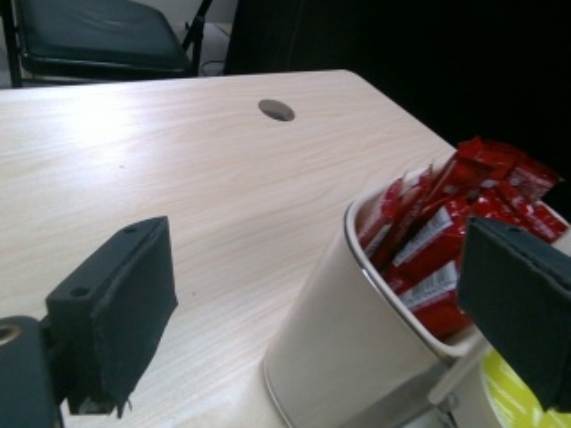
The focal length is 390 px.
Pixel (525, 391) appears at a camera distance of 16 cm.
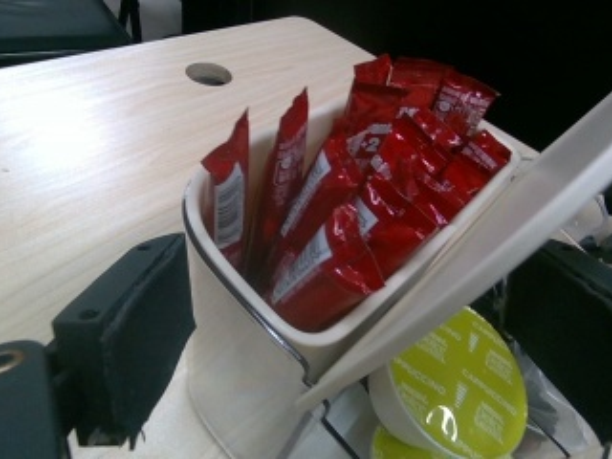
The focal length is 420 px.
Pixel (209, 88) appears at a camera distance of 43 cm.
